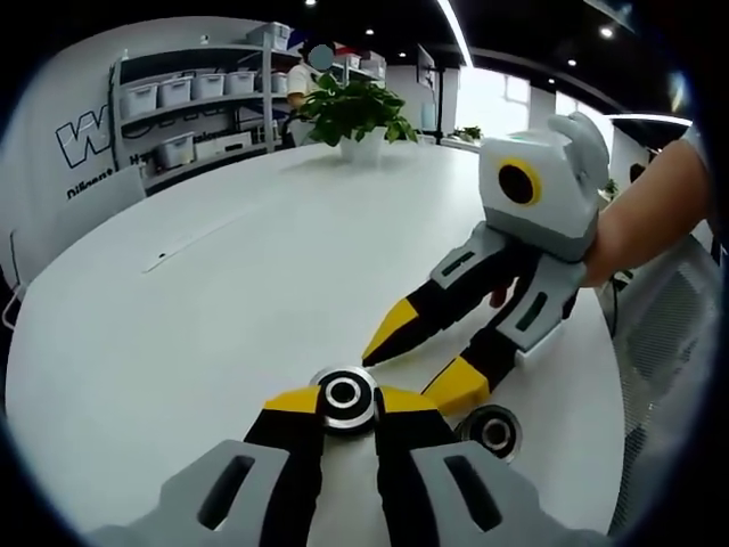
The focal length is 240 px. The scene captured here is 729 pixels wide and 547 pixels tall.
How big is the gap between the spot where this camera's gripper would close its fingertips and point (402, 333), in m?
0.044

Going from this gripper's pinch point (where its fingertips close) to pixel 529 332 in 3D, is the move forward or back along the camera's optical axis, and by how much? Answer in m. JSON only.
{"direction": "back", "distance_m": 0.026}

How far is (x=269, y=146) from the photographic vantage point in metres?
2.064

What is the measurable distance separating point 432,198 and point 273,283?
1.163 feet

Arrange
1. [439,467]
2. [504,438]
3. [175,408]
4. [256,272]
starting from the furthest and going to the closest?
[256,272] → [175,408] → [504,438] → [439,467]

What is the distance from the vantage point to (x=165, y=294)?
20.5cm

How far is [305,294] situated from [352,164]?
600 mm

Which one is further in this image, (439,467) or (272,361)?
(272,361)

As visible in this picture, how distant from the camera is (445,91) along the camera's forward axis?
12.680 ft

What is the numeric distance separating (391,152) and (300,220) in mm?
811

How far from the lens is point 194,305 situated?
0.195m

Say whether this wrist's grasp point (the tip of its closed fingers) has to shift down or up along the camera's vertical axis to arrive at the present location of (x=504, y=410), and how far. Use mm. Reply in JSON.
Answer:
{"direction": "down", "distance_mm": 20}

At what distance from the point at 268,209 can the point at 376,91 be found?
0.527m

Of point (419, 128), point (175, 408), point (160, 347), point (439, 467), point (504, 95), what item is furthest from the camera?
point (504, 95)

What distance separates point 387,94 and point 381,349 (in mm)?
758

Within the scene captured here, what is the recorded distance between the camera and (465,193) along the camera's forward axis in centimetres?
50.2

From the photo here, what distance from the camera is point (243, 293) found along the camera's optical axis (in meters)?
0.213

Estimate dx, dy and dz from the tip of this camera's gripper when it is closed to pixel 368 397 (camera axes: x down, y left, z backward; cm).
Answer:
(0.7, -0.1, -0.5)

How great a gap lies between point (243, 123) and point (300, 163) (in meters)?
2.252

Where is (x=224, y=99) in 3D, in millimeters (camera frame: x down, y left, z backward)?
(-1504, 1141, -1374)

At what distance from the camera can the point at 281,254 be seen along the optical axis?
0.269 metres

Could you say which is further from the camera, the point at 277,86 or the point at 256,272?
the point at 277,86

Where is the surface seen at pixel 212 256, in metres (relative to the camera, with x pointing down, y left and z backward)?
(-0.026, 0.187, -0.265)

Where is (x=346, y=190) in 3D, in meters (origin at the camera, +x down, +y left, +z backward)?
(-0.175, 0.027, -0.463)

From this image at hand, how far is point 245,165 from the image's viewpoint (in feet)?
2.539

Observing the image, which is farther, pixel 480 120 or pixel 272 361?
pixel 480 120

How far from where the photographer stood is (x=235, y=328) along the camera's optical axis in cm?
17.9
